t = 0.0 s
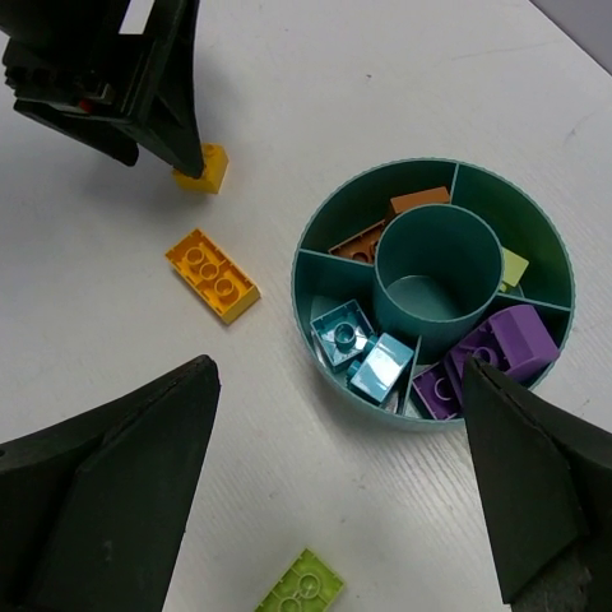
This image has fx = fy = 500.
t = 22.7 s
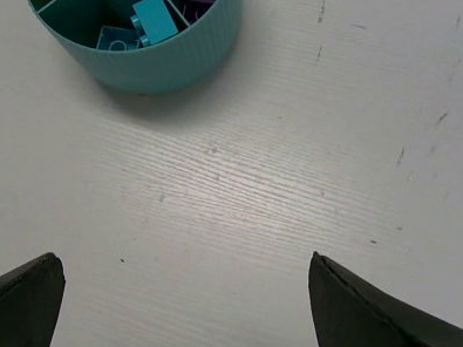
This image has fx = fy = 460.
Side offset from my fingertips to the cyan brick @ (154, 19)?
left by 0.027 meters
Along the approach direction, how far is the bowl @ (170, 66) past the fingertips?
0.191 meters
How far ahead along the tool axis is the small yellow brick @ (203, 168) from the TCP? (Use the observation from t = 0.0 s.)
0.231 meters
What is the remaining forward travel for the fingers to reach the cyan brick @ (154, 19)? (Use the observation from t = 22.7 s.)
0.196 meters
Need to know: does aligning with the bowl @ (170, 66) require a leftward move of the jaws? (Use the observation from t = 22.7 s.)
yep
